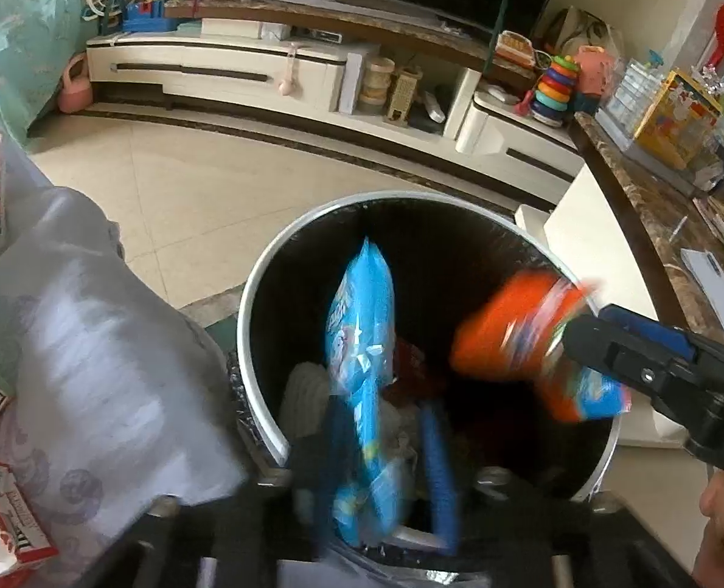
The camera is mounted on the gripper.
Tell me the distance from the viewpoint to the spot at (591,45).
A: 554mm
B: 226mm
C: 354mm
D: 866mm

D: 866mm

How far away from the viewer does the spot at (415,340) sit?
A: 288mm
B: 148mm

A: 288mm

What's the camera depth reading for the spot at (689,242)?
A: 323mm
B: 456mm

B: 456mm

